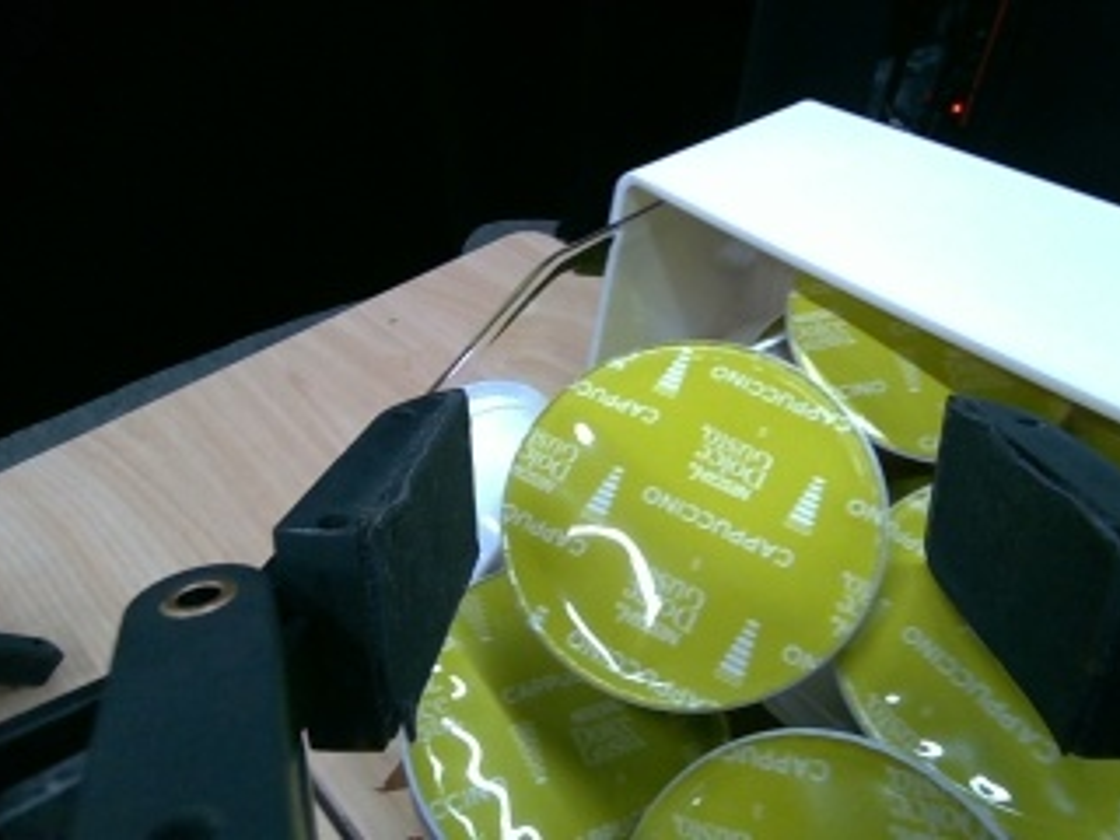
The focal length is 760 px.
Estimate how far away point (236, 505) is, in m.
0.40
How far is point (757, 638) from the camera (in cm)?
9.8
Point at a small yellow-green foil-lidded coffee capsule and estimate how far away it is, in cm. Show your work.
Position in the image: (694, 516)
Edges: (505, 526), (880, 526)
Span in the image = 880 − 505 = 375 px
Real span ≈ 5.2 cm
Depth = focal length × real span / span in the image = 760 × 5.2 / 375 = 10.5 cm
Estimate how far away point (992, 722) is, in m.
0.09
